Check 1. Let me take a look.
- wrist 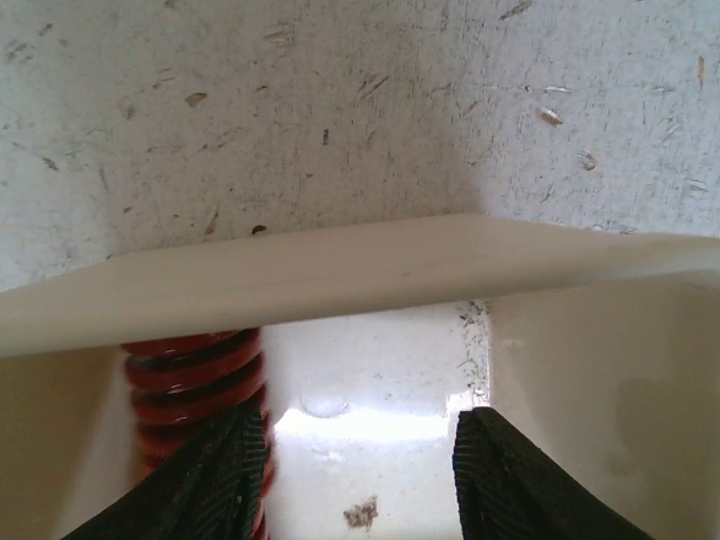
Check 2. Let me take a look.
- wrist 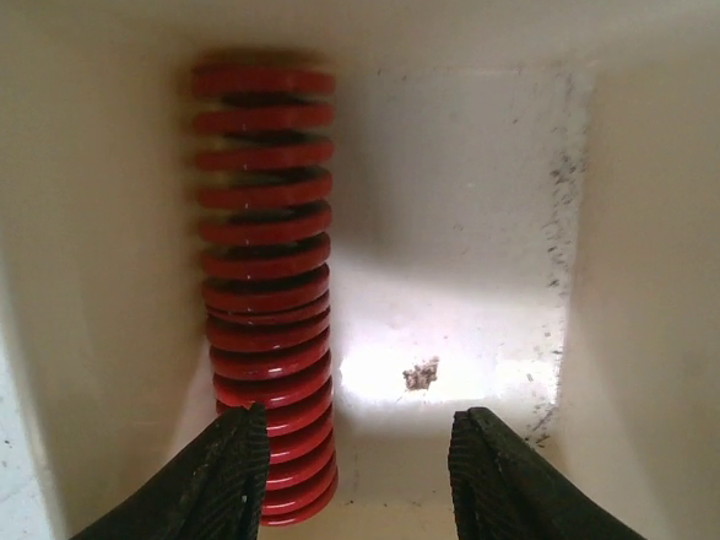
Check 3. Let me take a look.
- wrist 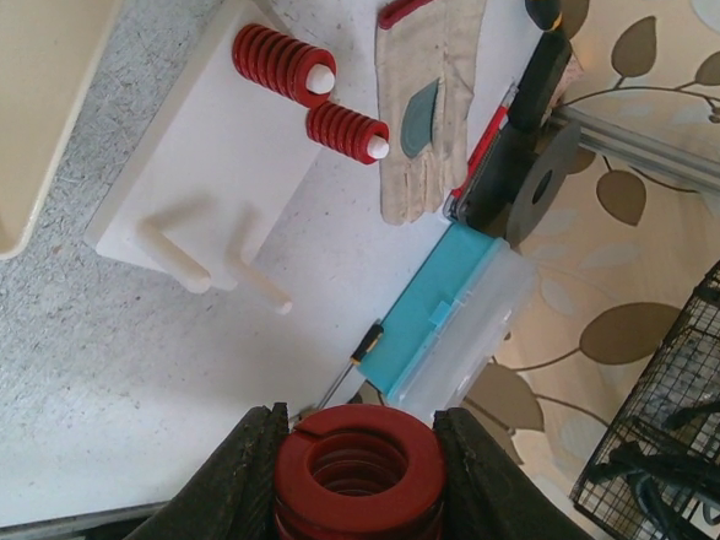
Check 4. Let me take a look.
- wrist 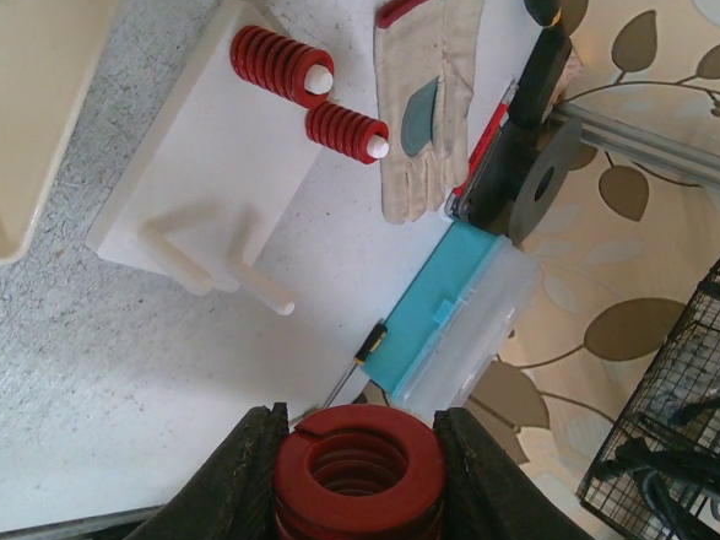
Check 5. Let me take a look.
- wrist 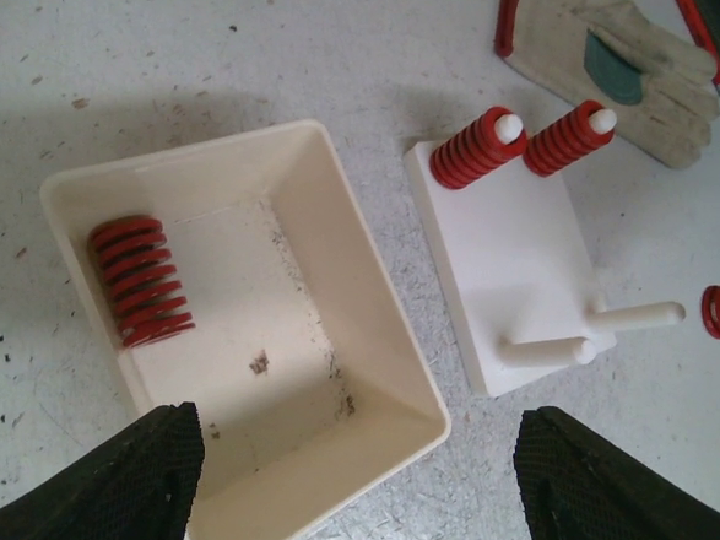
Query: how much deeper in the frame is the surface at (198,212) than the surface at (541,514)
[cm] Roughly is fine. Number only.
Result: 15
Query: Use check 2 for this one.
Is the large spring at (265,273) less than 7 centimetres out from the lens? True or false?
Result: false
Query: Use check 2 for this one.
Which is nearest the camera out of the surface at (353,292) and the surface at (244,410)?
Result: surface at (244,410)
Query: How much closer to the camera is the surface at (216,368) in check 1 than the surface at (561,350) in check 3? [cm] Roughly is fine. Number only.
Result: 64
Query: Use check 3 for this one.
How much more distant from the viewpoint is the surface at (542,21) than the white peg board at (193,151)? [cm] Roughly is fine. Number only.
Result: 26
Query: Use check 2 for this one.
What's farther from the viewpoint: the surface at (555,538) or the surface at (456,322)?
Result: surface at (456,322)
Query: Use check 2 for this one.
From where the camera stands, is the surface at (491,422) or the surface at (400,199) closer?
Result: surface at (491,422)
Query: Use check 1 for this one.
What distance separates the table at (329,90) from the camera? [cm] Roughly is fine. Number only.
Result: 11
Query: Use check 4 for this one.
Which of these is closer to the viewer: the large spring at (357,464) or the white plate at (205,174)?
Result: large spring
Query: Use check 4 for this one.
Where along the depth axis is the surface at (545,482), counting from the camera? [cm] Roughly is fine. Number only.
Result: 69
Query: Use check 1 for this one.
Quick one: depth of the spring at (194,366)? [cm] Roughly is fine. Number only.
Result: 10
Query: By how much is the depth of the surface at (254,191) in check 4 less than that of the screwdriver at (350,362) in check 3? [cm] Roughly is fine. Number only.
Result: 33
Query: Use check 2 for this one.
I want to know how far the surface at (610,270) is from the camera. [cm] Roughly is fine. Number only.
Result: 12
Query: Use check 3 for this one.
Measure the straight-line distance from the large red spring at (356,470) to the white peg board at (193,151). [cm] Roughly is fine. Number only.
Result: 23
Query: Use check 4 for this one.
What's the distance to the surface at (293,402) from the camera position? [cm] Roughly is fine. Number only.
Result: 57
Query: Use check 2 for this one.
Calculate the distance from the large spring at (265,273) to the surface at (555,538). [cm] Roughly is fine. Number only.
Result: 7
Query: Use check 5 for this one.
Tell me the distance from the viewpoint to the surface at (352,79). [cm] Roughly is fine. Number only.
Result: 30
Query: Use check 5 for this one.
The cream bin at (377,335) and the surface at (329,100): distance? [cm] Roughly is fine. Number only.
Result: 16
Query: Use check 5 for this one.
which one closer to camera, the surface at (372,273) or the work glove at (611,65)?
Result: surface at (372,273)
